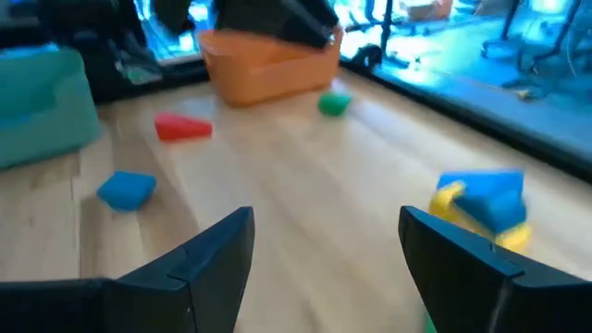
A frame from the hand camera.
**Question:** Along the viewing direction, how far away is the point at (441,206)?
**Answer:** 0.23 meters

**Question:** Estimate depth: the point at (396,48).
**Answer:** 3.31 meters

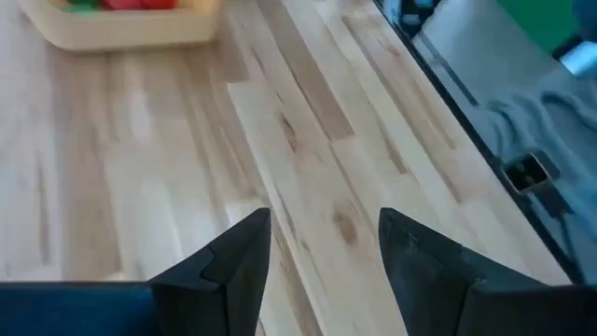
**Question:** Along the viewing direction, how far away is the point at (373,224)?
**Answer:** 0.32 meters

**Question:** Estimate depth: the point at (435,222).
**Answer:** 0.34 meters

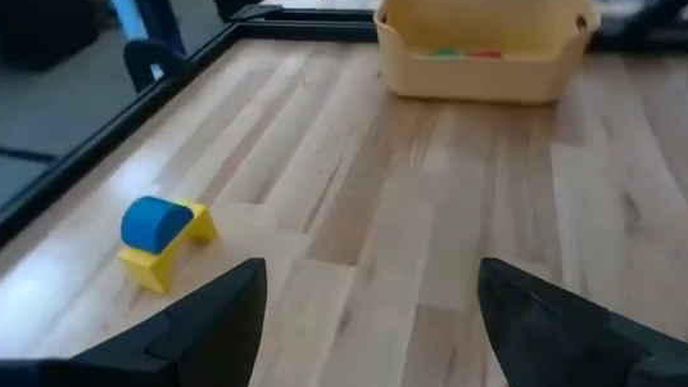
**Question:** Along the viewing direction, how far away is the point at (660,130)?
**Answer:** 0.38 meters

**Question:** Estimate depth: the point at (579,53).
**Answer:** 0.38 meters

